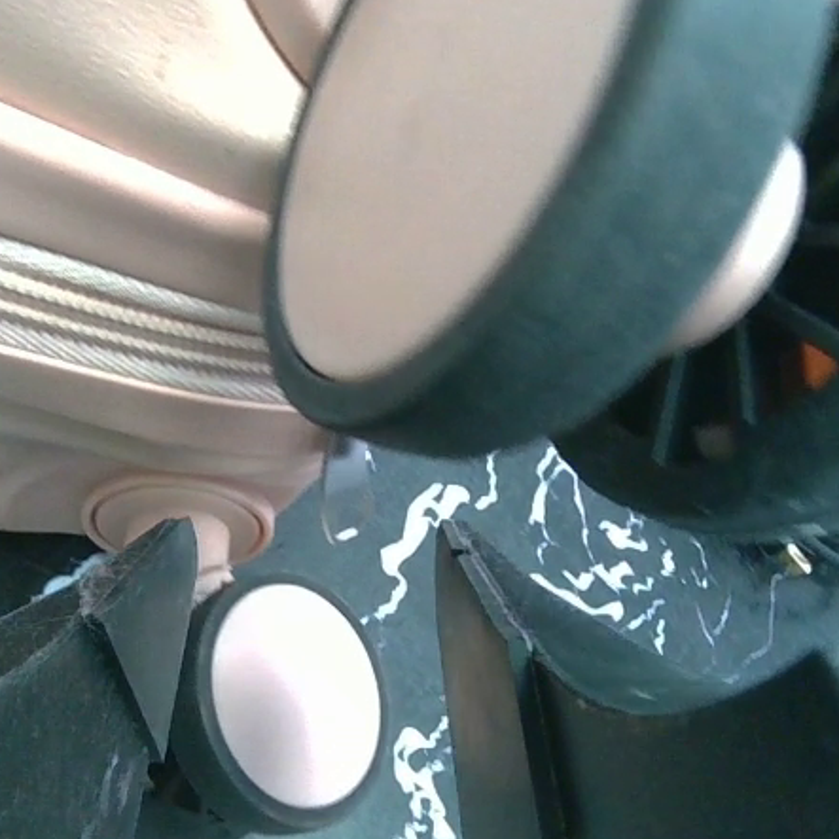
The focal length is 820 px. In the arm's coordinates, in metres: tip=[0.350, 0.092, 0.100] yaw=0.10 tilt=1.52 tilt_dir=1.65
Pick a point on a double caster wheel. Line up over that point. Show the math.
Double caster wheel: at (281, 716)
Where the gripper would land: (237, 607)
Gap right in the picture ≈ 0.012 m
Gap up in the picture ≈ -0.020 m
Picture right, in the arm's axes = (cos(yaw), sin(yaw)) = (cos(0.10), sin(0.10)) = (0.995, 0.100)
Picture up, in the arm's axes = (-sin(yaw), cos(yaw)) = (-0.100, 0.995)
Move = gap right × picture right + gap up × picture up = 0.012 × (0.995, 0.100) + (-0.020) × (-0.100, 0.995) = (0.014, -0.019) m
New position = tip + move = (0.350, 0.092) + (0.014, -0.019) = (0.364, 0.073) m
Distance to move = √(0.014² + (-0.019)²) = 0.024 m
Lined up before the move (within 0.02 m)? 0.024 ≥ 0.02, so no
